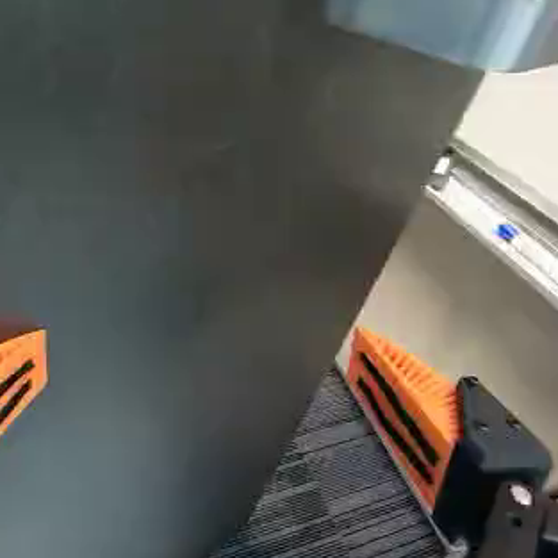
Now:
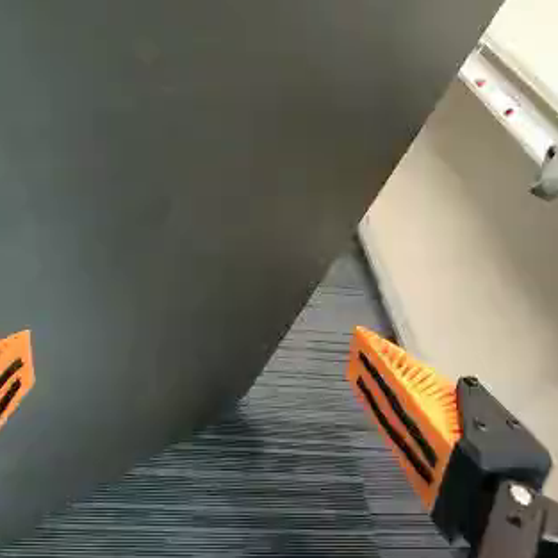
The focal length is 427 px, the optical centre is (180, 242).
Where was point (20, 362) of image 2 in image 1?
moved
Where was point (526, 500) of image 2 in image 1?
on the gripper
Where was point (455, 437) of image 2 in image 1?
moved
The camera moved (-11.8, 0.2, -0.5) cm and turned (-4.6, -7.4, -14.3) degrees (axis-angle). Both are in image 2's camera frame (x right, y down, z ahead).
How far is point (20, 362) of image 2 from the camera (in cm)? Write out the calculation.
Same point in image 1: it moved, so can't triangulate
Depth ≈ 17.8 cm
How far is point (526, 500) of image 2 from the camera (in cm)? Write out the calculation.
Same point in image 1: it moves with the camera, so can't triangulate
Depth ≈ 10.3 cm
